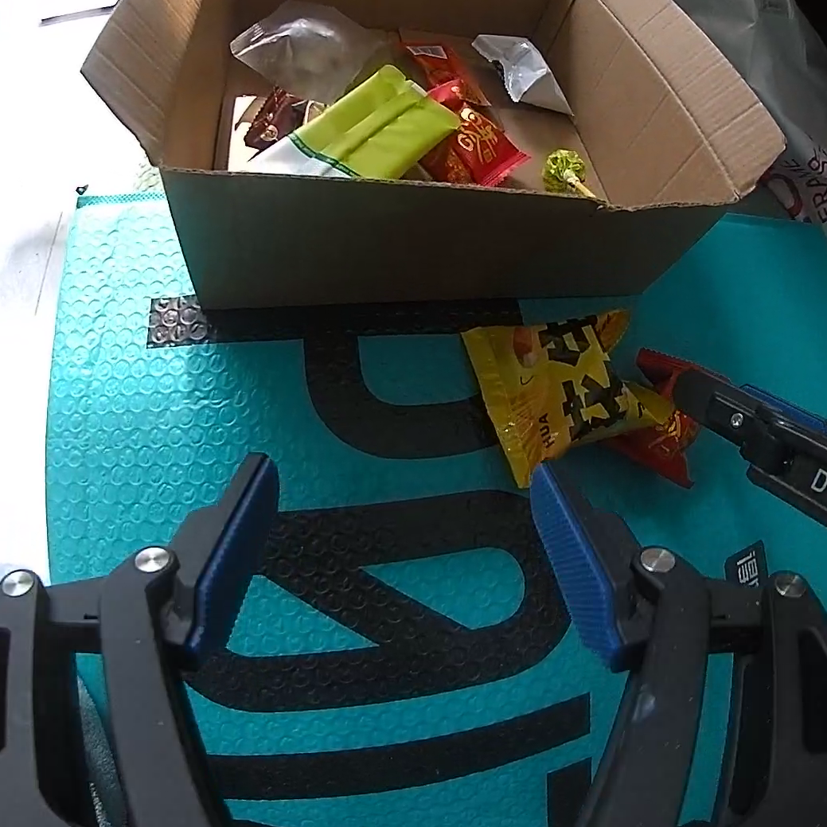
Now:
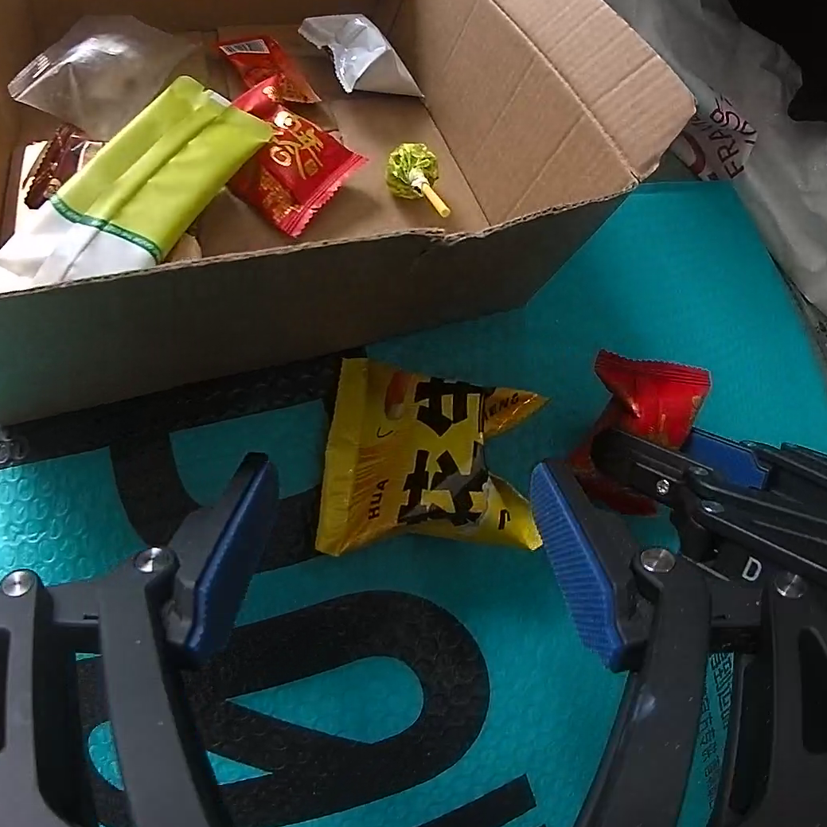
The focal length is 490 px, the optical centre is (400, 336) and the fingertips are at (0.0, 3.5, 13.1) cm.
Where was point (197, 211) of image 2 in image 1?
[402, 171]
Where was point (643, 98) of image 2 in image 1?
[748, 134]
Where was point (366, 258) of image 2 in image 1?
[541, 211]
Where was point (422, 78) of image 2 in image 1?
[573, 100]
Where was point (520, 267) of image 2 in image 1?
[646, 254]
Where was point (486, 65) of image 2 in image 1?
[628, 95]
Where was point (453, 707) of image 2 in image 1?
[547, 607]
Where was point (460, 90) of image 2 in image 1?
[605, 113]
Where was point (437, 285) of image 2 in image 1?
[582, 253]
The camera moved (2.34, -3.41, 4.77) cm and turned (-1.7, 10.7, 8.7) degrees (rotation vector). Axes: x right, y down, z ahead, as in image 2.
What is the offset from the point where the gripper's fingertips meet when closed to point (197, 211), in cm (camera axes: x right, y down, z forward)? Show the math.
In image 1: (402, 171)
Lens distortion: too large to triangulate
Estimated depth ≈ 16.0 cm
Right of the camera ≈ -7.2 cm
Down from the camera ≈ -4.5 cm
Offset = (right, down, depth) − fingertips = (-7.2, -4.5, 16.0) − (0.0, 3.5, 13.1) = (-7.2, -8.0, 2.9) cm
Between the fingers? no
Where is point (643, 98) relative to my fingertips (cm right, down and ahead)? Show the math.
In image 1: (748, 134)
Lens distortion: too large to triangulate
Estimated depth ≈ 14.6 cm
Right of the camera ≈ 8.8 cm
Down from the camera ≈ -8.6 cm
Offset = (right, down, depth) − fingertips = (8.8, -8.6, 14.6) − (0.0, 3.5, 13.1) = (8.8, -12.1, 1.5) cm
Between the fingers? no
